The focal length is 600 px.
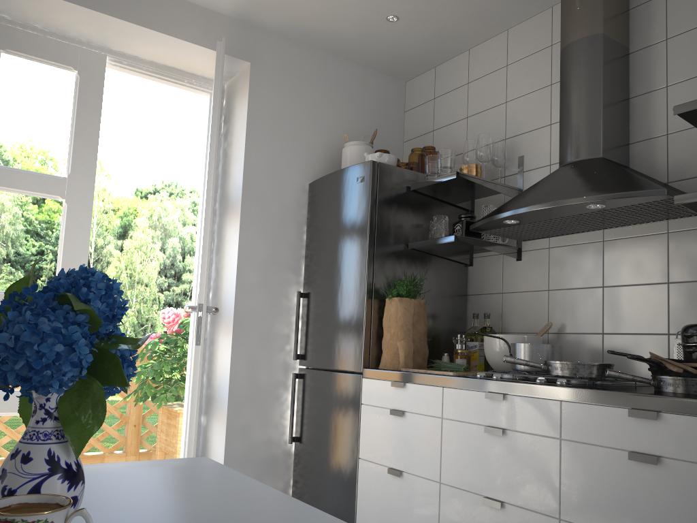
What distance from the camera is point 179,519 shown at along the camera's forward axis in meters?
0.88

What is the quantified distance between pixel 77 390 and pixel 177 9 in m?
2.61

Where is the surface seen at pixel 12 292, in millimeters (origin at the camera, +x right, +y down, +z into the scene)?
(-437, 10, 784)

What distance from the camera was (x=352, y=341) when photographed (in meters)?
2.78

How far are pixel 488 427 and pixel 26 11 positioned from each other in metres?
2.68

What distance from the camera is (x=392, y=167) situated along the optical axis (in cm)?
288

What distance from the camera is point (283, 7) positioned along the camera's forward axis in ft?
9.75

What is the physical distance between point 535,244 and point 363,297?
32.9 inches

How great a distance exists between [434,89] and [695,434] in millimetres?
2518

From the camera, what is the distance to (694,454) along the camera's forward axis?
1.52 m

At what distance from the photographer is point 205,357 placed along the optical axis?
324 centimetres

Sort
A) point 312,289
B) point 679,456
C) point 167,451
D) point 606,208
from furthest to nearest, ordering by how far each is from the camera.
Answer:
point 167,451 > point 312,289 > point 606,208 > point 679,456

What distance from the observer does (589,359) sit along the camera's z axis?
2.51 metres

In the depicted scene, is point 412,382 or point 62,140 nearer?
point 412,382

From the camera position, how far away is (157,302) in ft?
38.5

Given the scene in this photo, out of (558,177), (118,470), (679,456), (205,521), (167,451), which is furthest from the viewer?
(167,451)

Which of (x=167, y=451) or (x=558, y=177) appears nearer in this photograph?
(x=558, y=177)

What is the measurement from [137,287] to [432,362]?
384 inches

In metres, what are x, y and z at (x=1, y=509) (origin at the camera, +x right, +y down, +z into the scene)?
(-0.35, 0.22, 0.60)

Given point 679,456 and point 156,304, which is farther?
point 156,304

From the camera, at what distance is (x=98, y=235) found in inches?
448

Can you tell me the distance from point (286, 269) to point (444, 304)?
839mm

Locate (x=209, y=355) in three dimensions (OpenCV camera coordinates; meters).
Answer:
(-0.74, 0.37, 3.20)
